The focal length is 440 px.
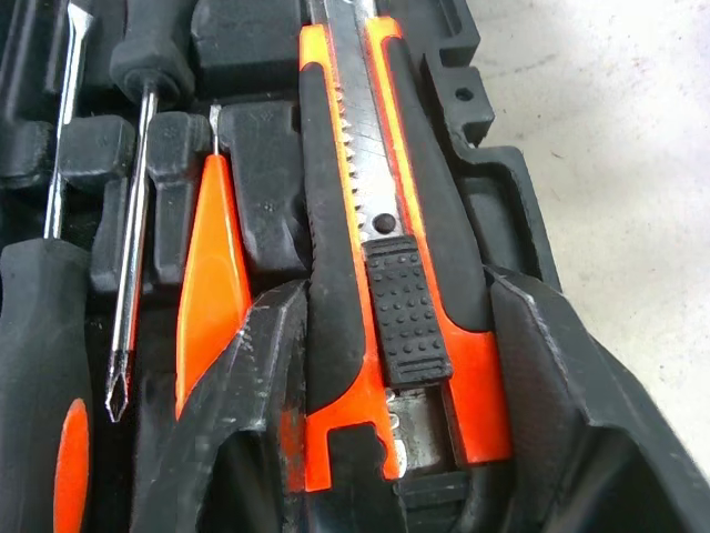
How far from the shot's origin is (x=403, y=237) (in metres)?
0.101

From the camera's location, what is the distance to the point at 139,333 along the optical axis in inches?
4.00

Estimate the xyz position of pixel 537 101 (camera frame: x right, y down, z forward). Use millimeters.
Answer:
(60, -55, 142)

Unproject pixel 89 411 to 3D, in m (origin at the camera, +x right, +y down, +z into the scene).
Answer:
(-0.057, 0.030, 0.093)

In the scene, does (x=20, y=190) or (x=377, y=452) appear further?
(x=20, y=190)

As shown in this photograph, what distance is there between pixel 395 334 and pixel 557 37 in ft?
0.435

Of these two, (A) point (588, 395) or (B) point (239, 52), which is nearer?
(A) point (588, 395)

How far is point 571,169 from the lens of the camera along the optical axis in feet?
0.428

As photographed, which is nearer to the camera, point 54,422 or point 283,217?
point 54,422

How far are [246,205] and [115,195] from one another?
0.034 meters

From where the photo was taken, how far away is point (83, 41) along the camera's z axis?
127mm

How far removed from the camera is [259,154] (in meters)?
0.112

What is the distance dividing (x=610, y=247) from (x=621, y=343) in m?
0.028

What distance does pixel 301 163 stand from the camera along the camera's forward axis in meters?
0.111

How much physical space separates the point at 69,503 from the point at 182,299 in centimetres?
4.3

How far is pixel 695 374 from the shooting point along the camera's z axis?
4.16 inches

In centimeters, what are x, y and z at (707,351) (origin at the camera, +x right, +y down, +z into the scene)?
(8.9, 2.1, 10.8)

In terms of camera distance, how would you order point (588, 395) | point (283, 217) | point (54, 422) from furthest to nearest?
1. point (283, 217)
2. point (54, 422)
3. point (588, 395)

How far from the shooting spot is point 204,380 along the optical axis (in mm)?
68

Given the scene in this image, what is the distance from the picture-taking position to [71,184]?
0.113 meters

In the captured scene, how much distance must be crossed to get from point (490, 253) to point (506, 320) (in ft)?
0.078

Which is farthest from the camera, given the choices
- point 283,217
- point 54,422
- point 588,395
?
point 283,217

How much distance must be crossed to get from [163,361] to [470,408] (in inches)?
2.67
